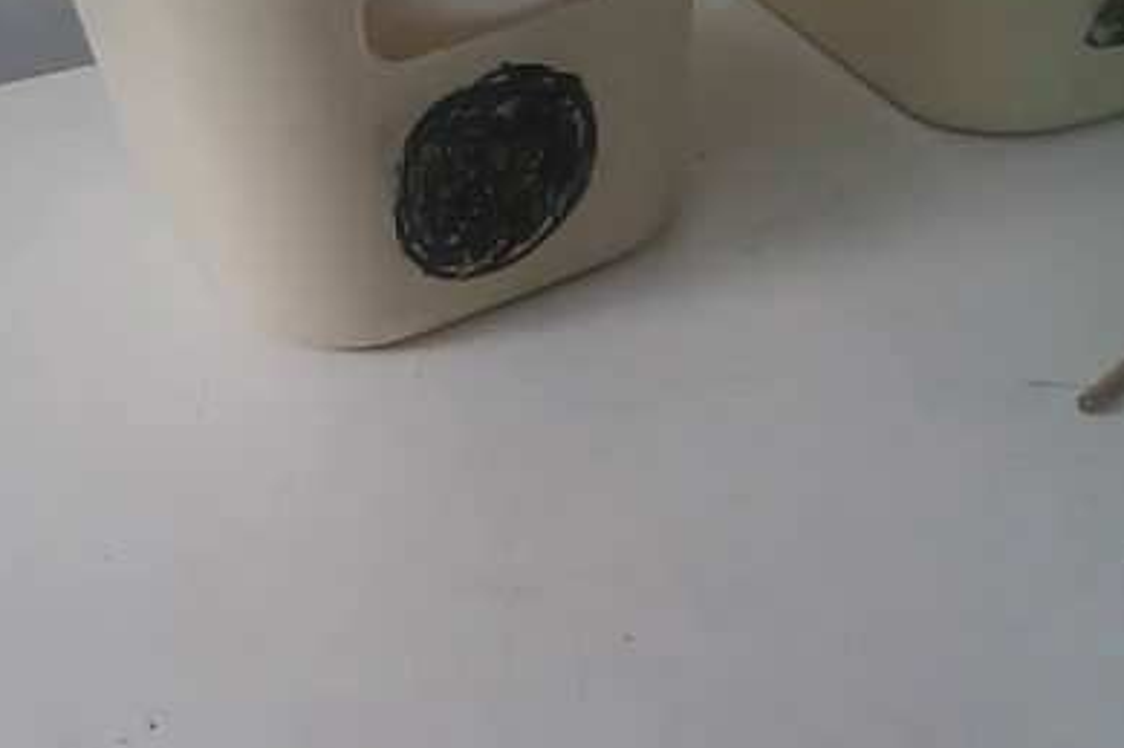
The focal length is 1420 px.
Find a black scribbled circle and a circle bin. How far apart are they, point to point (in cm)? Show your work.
Black scribbled circle: pixel (495, 166), depth ≈ 43.0 cm
Circle bin: pixel (388, 157), depth ≈ 41.4 cm
Gap across the image ≈ 3.3 cm
Depth gap = 43.0 - 41.4 = 1.6 cm
Distance = sqrt(gap across the image^2 + depth gap^2) = sqrt(3.3^2 + 1.6^2) = 3.7 cm
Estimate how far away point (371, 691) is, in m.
0.349
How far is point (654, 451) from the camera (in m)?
0.405
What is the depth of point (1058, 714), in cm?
30.8
